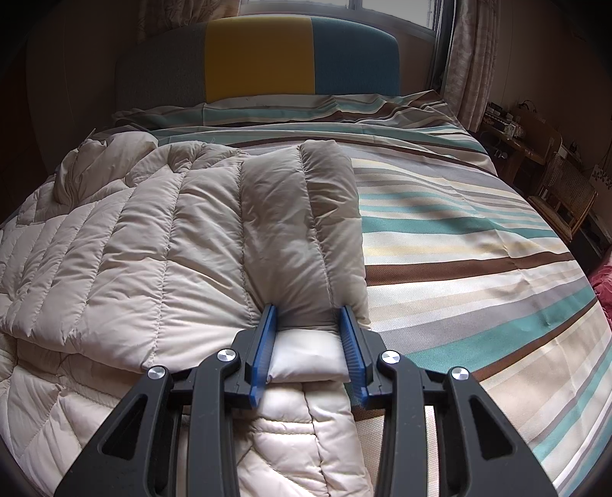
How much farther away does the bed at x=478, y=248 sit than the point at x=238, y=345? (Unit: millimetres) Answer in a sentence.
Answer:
I'd say 100 mm.
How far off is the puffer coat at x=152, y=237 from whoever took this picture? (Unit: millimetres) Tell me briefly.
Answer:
Looks like 117 mm.
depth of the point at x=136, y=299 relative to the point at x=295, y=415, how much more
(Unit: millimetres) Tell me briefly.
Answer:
About 21 mm further away.
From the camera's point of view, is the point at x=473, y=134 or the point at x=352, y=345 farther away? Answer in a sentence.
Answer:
It would be the point at x=473, y=134.
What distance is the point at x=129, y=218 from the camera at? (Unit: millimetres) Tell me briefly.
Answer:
122 mm or so.
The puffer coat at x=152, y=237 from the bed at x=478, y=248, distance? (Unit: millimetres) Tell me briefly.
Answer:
About 265 mm apart.
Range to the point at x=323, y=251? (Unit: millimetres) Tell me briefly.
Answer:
122 mm or so.
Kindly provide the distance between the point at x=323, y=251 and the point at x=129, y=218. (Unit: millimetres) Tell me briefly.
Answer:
Somewhere around 127 mm.
